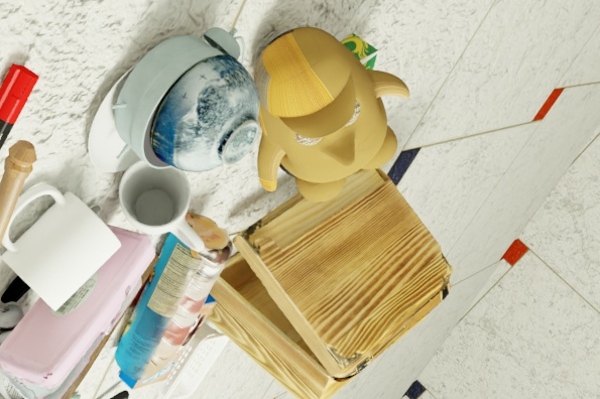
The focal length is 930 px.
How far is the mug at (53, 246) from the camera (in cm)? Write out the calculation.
Opposite edges: (16, 203), (91, 278)
True size parallel to the image plane ≈ 10.1 cm
Apparent size = sqrt((91 - 16)^2 + (278 - 203)^2) = 106 px
Depth = focal length * true size / apparent size = 930 * 10.1 / 106 = 88.6 cm
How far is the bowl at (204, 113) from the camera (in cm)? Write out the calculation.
Opposite edges: (204, 59), (204, 171)
True size parallel to the image plane ≈ 10.2 cm
Apparent size = 171 - 59 = 112 px
Depth = focal length * true size / apparent size = 930 * 10.2 / 112 = 84.7 cm
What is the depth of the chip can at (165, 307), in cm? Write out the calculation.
Opposite edges: (211, 219), (129, 386)
True size parallel to the image plane ≈ 23.3 cm
Apparent size = sqrt((211 - 129)^2 + (386 - 219)^2) = 186 px
Depth = focal length * true size / apparent size = 930 * 23.3 / 186 = 116.5 cm
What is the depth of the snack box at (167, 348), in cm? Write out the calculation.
Opposite edges: (210, 296), (139, 387)
True size parallel to the image plane ≈ 16.1 cm
Apparent size = sqrt((210 - 139)^2 + (387 - 296)^2) = 115 px
Depth = focal length * true size / apparent size = 930 * 16.1 / 115 = 130.2 cm
